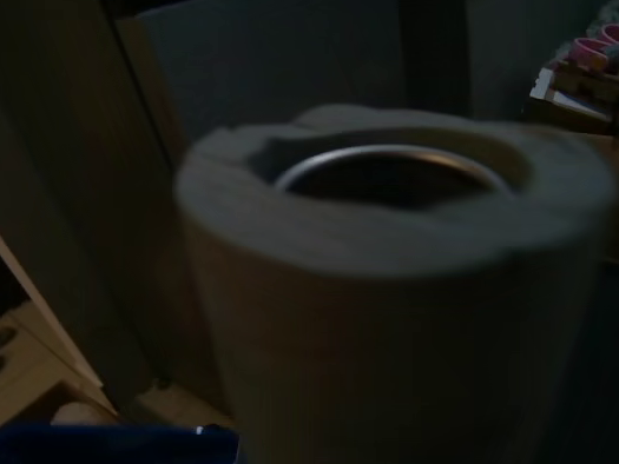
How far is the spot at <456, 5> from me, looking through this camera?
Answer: 90.4 cm.
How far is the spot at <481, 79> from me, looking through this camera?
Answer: 100.9 cm.
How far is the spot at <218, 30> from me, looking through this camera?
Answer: 55.9 cm.
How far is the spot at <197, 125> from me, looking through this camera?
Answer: 56.9 cm.
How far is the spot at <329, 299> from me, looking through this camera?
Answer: 7.2 cm.
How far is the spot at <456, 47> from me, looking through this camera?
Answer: 94.1 cm.
